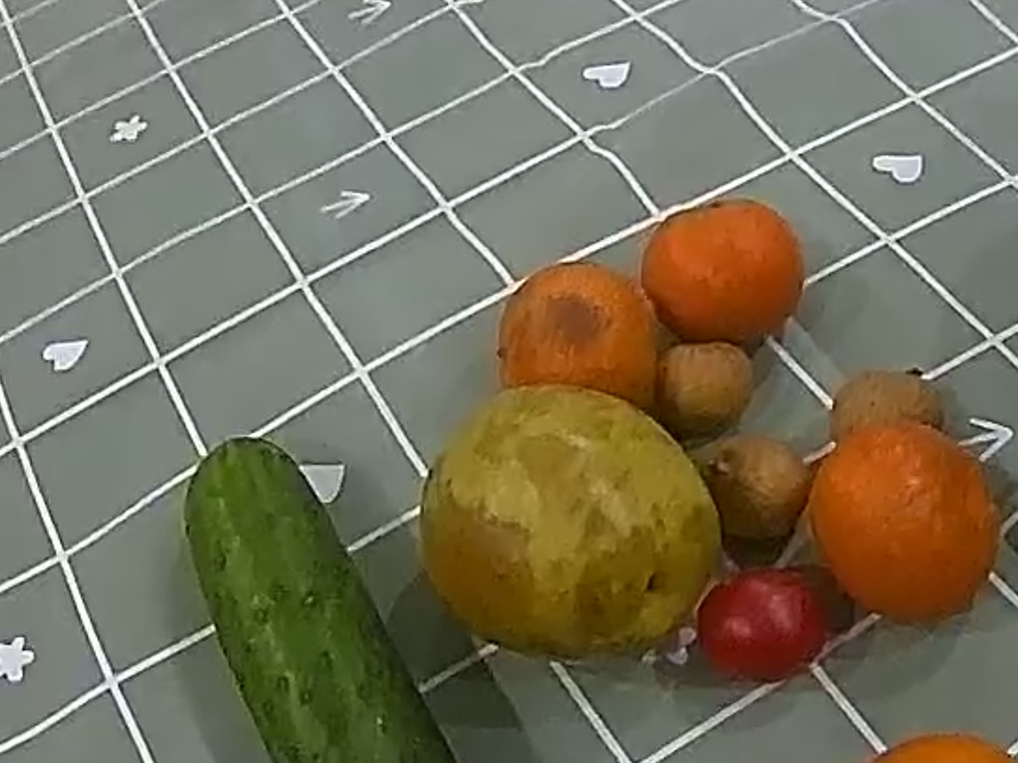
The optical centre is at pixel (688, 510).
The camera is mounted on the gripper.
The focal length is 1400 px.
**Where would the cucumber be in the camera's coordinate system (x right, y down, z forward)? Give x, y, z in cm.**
(-7.5, 4.7, 29.3)

